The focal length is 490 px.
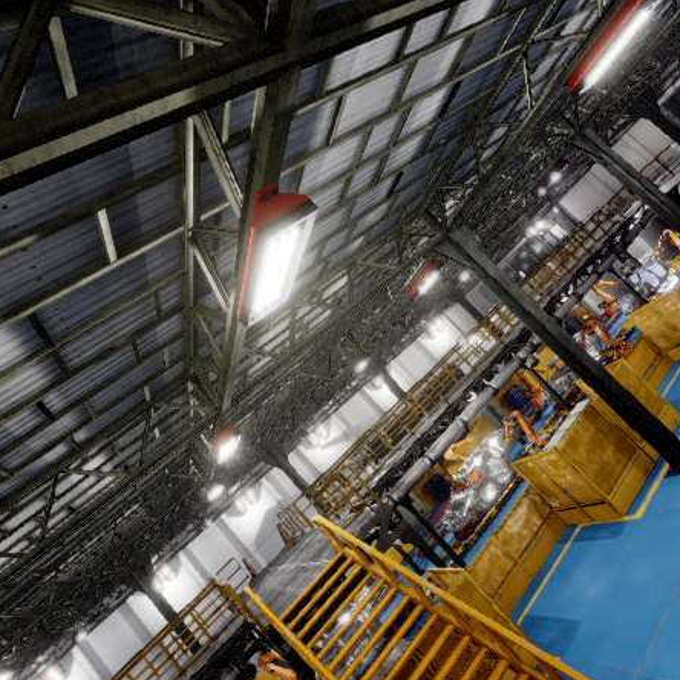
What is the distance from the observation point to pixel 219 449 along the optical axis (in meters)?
10.4

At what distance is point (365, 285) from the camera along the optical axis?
16.3m

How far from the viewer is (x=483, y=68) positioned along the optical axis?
8965mm

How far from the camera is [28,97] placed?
324 centimetres

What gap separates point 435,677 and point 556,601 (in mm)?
4827

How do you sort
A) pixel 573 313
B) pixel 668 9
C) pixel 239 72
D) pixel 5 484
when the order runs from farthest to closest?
pixel 573 313 → pixel 668 9 → pixel 5 484 → pixel 239 72

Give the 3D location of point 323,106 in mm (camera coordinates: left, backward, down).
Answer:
(208, -6022, -2875)

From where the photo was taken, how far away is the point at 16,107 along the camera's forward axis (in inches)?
93.7

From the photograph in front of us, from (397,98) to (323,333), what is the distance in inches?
203

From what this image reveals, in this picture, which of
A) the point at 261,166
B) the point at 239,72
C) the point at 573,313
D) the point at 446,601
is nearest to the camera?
the point at 239,72

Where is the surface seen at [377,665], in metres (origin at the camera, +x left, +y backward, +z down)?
(-0.64, -8.61, 5.70)

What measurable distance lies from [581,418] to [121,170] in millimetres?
12682

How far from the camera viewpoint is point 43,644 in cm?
1811

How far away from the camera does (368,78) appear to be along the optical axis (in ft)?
20.2

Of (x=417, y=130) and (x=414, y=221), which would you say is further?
(x=414, y=221)

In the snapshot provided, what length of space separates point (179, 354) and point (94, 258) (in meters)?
4.01

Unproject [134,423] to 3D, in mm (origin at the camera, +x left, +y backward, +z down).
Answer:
(4229, -9910, 1697)

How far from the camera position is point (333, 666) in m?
8.92

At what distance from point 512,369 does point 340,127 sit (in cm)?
1489

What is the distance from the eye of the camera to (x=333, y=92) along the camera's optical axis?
5.83 m

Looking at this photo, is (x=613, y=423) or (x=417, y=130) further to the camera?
(x=613, y=423)

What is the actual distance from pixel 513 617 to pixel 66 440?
1110 centimetres

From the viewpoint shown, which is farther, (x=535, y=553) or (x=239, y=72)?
(x=535, y=553)
